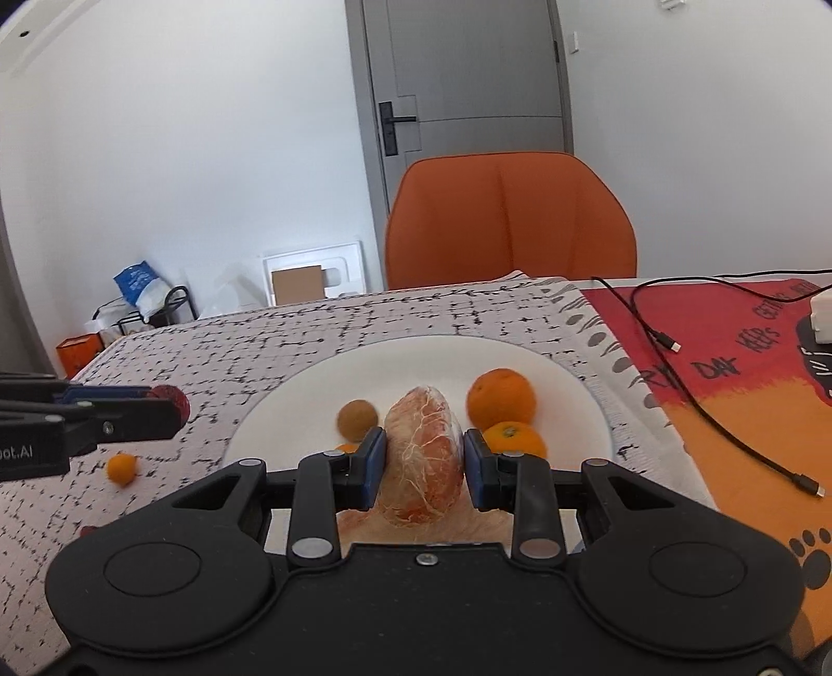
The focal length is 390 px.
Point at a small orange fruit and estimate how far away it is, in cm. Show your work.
Position in the image: (501, 395)
Edges: (466, 403), (534, 393)
Size in pixels = sqrt((534 - 466)^2 + (403 - 393)^2) = 69 px
True size: about 3.9 cm
Distance from the camera = focal length * true size / size in pixels = 390 * 3.9 / 69 = 22.0 cm
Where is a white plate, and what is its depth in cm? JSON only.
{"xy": [290, 426], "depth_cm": 22.7}
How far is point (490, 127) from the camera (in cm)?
139.9
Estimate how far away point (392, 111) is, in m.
1.363
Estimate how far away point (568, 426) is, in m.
0.191
